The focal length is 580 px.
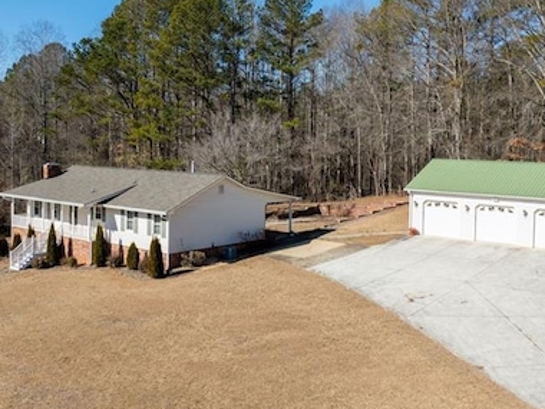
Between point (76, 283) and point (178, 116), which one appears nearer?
point (76, 283)

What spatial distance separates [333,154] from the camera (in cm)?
4569

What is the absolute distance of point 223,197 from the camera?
2622 centimetres

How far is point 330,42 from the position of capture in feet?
142

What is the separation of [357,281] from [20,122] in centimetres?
3863

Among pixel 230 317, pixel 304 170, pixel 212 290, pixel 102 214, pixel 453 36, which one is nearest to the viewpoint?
pixel 230 317

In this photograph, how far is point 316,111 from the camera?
159ft

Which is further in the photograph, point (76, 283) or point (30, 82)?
point (30, 82)

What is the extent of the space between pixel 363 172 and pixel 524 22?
60.5 feet

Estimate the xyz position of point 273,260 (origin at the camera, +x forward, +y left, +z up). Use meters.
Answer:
(24.60, -0.01, -2.39)

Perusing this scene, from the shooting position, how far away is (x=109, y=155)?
49.0 m

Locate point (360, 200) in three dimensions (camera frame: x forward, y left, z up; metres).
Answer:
(40.65, -6.16, 0.30)

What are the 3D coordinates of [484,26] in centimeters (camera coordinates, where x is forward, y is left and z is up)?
(3802, -1373, 1158)

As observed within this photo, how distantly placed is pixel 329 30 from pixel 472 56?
10.8 meters

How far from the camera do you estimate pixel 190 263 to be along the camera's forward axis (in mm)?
24934

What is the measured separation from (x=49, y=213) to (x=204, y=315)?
15629 millimetres

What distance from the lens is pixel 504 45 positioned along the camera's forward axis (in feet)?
127

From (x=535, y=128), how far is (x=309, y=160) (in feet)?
52.8

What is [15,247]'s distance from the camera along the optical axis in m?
29.1

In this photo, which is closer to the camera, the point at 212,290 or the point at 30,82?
the point at 212,290

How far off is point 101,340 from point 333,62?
34.6 metres

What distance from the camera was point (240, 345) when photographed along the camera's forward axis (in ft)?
49.2

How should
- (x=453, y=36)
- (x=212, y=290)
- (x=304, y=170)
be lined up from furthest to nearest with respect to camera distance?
(x=304, y=170), (x=453, y=36), (x=212, y=290)
